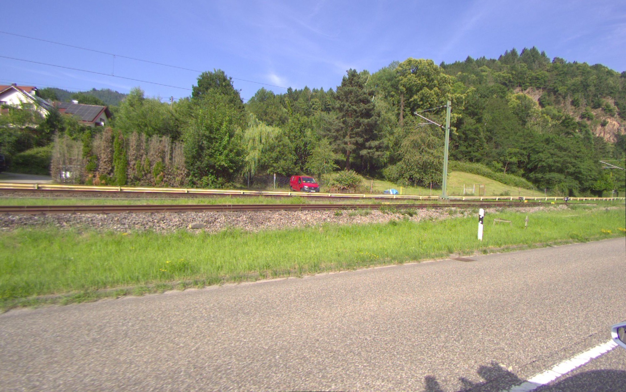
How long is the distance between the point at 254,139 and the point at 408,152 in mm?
28153

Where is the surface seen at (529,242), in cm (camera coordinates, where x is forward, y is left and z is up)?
(1116, -746, -147)

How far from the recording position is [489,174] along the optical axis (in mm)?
75921

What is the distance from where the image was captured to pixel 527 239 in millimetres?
11289

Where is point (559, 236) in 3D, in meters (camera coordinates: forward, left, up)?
(12.57, -9.56, -1.43)

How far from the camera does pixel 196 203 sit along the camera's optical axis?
12438mm

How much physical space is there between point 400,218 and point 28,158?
44.7 metres

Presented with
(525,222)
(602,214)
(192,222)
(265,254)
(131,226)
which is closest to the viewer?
(265,254)

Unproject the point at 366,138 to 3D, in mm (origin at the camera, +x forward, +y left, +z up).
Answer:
(54045, -8573, 9656)

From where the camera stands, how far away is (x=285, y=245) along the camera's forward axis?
8303mm

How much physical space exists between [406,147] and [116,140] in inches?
1711

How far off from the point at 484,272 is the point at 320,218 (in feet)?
20.8

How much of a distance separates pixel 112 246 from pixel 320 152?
36.0 metres

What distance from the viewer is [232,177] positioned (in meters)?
29.1

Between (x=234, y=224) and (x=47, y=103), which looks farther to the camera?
(x=47, y=103)

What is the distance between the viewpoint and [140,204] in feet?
37.5

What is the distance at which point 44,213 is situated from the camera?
8234 millimetres

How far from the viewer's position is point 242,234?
9.55 meters

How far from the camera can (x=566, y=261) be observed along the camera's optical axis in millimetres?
8172

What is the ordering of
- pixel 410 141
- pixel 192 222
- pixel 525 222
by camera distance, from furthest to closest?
1. pixel 410 141
2. pixel 525 222
3. pixel 192 222

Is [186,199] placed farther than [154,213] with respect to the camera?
Yes

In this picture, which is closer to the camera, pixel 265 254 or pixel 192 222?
pixel 265 254

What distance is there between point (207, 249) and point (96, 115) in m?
66.4
